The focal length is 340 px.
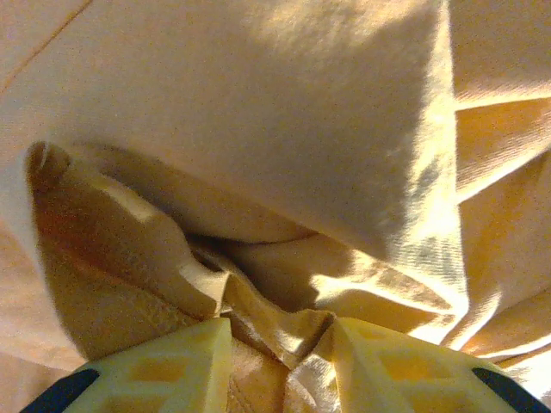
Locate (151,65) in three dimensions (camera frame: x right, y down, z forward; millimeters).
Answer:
(-28, -32, 74)

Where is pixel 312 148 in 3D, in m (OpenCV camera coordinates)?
(0.008, -0.013, 0.071)

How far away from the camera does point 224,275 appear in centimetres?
8.1

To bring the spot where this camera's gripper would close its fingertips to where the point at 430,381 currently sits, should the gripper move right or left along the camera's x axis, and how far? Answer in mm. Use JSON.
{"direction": "right", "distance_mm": 26}

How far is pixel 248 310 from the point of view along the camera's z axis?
0.279ft

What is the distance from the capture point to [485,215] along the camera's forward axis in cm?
9.7

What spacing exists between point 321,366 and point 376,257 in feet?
0.123

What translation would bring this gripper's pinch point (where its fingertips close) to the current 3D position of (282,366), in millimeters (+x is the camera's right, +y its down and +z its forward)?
(0, 9, 0)

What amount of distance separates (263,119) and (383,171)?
0.089ft

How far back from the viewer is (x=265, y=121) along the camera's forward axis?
2.77 inches

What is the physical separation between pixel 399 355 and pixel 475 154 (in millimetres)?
53

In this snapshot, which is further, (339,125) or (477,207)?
(477,207)

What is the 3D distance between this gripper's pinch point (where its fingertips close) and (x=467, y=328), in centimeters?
5.8

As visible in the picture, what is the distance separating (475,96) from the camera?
0.245ft

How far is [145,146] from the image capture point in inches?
2.98

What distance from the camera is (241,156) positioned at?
72 millimetres

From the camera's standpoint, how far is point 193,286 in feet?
0.255

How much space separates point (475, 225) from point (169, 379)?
90 mm

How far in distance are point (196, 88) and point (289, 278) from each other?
4.9 centimetres

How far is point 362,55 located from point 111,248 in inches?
2.60

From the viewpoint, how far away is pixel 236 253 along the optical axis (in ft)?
0.283

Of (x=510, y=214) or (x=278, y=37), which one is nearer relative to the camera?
(x=278, y=37)

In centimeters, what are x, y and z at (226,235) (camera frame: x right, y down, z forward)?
(-1.2, 0.6, 8.3)
